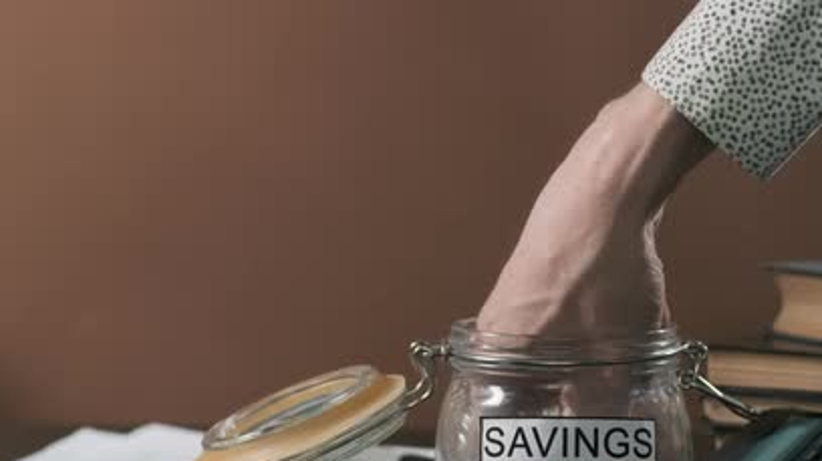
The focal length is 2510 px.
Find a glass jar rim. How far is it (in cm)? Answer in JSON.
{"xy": [561, 347], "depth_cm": 102.0}
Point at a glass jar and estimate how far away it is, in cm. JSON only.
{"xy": [498, 437], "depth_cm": 101.1}
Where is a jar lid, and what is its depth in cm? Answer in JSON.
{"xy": [299, 433], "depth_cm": 104.7}
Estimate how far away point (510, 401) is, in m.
1.03
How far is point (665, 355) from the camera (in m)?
1.04
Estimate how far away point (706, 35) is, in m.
1.05
